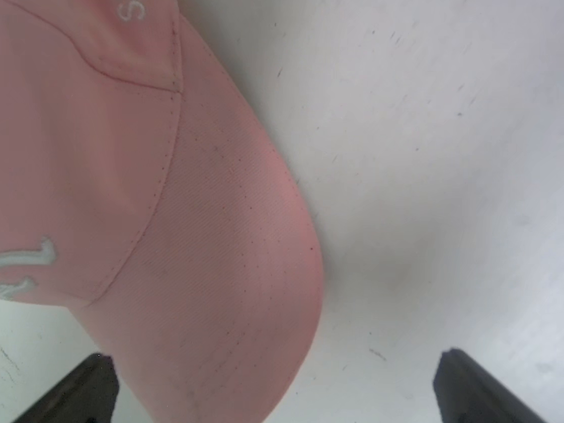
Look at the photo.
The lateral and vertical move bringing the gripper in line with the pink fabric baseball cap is 3 inches to the left and 2 inches up.
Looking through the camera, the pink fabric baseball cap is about 4 inches away.
